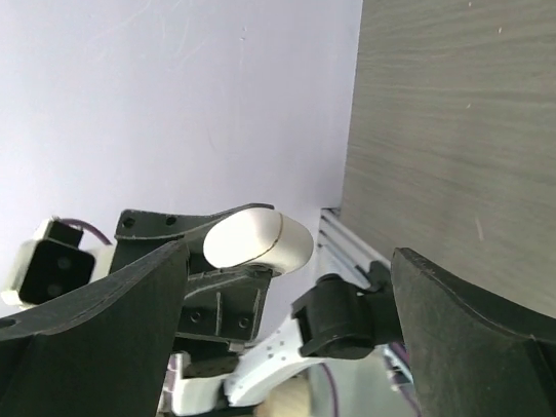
Q1. Camera distance of pixel (420, 123)?
(a) 24 centimetres
(b) 95 centimetres
(c) 48 centimetres
(d) 189 centimetres
A1. (c)

Q2. Work out how far pixel (272, 10) is from the camera's viewpoint.
(a) 37 centimetres
(b) 64 centimetres
A2. (b)

Q3. So how far away from us is pixel (41, 362) in this picture?
(a) 3 centimetres
(b) 7 centimetres
A3. (b)

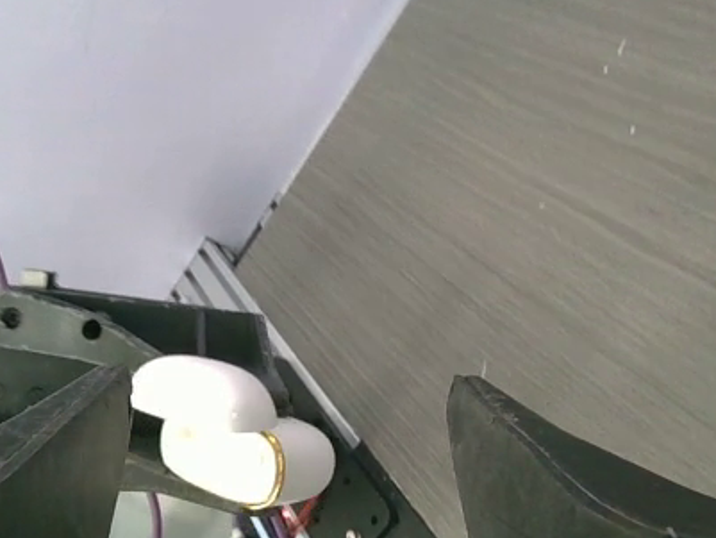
Q4. Camera distance of pixel (295, 294)?
(a) 64 centimetres
(b) 234 centimetres
(c) 122 centimetres
(d) 33 centimetres
A4. (a)

Q5. Work out how far pixel (568, 428) is from the camera's viewpoint.
(a) 81 centimetres
(b) 42 centimetres
A5. (b)

Q6. So how far away from us is pixel (102, 233) in this picture?
(a) 124 centimetres
(b) 71 centimetres
A6. (b)

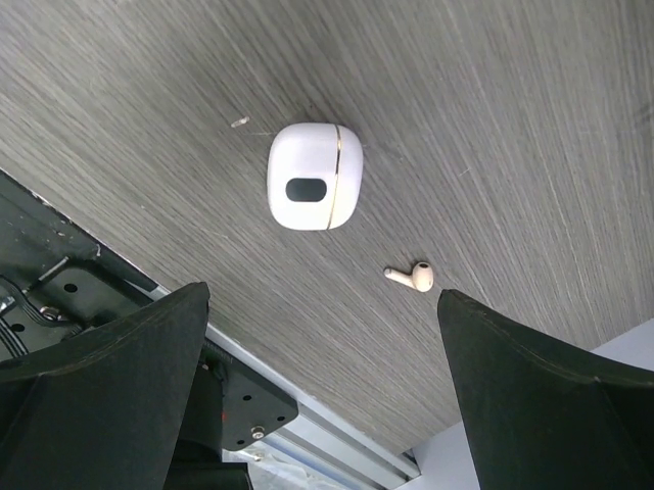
Q7. Camera distance of pixel (242, 56)?
(a) 171 centimetres
(b) 36 centimetres
(c) 17 centimetres
(d) 79 centimetres
A7. (c)

Q8. Work out how far pixel (140, 299) is from the camera's viewpoint.
(a) 34 centimetres
(b) 23 centimetres
A8. (b)

Q9. So how far away from us is pixel (251, 140) in this picture?
(a) 64 centimetres
(b) 19 centimetres
(c) 28 centimetres
(d) 42 centimetres
A9. (b)

